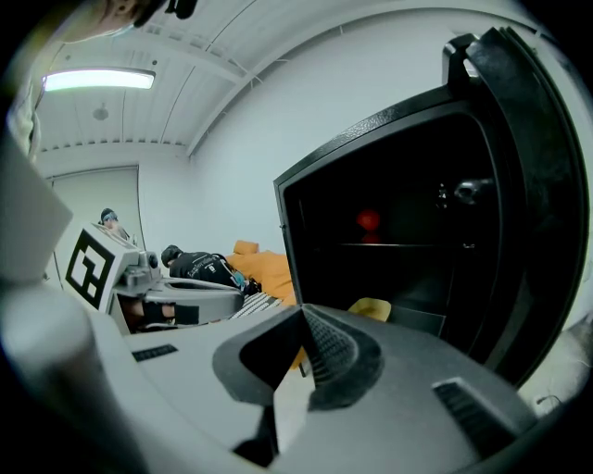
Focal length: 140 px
Work out how far the surface at (267, 211) is from the camera's viewpoint.
1.3 m.

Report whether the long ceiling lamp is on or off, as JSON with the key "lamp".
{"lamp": "on"}

Depth check: which is nearer the camera, the surface at (258, 243) or the surface at (271, 256)?
The surface at (271, 256).

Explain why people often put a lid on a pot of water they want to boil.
A lid traps heat, so the water boils sooner.

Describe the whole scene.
A wrist camera looks out over a grey gripper in a room with white walls and a white ceiling. On the right is an open black unit with a shelf, holding a red object and a yellow dish. On the left are a black-and-white square marker, two people and some orange material in the background.

How far does the container at (371, 309) lie from the point of view of this shot?
0.4 m.

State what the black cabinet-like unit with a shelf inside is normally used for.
Storing things

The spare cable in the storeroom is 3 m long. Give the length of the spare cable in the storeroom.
3 m

